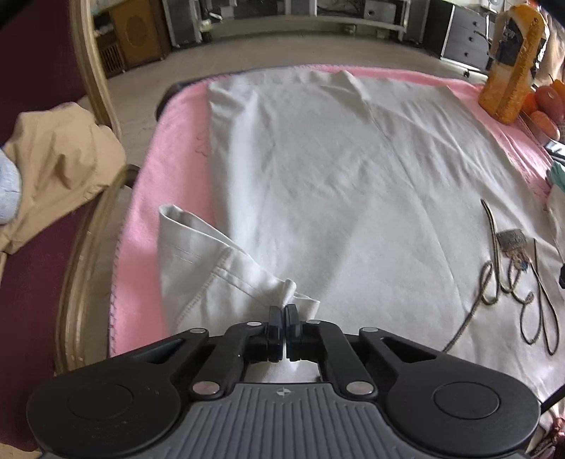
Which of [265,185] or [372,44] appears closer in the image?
[265,185]

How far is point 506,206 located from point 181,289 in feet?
1.065

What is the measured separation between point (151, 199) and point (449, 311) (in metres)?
0.274

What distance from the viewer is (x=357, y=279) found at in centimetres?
17.8

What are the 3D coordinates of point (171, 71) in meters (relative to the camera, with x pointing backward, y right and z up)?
(-1.256, -0.709, 1.115)

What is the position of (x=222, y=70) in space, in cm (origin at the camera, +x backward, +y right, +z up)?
(-118.2, -34.3, 99.2)

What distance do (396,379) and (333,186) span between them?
184mm

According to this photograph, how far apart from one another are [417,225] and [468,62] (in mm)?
2457

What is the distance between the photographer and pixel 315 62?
1.206 m

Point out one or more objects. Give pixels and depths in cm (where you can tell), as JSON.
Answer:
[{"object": "chair", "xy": [35, 71]}, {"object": "floor", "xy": [282, 46], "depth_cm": 137.5}, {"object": "pink-covered table", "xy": [169, 148], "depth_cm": 26.5}]

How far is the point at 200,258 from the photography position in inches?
6.43

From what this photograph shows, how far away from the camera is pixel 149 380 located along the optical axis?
0.058 meters

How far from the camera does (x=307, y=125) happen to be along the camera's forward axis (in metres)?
0.269

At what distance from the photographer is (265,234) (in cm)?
19.6

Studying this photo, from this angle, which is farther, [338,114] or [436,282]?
[338,114]

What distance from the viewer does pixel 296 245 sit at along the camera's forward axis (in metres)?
0.191

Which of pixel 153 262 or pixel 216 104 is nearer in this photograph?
pixel 153 262

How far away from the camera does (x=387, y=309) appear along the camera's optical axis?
16.6 centimetres
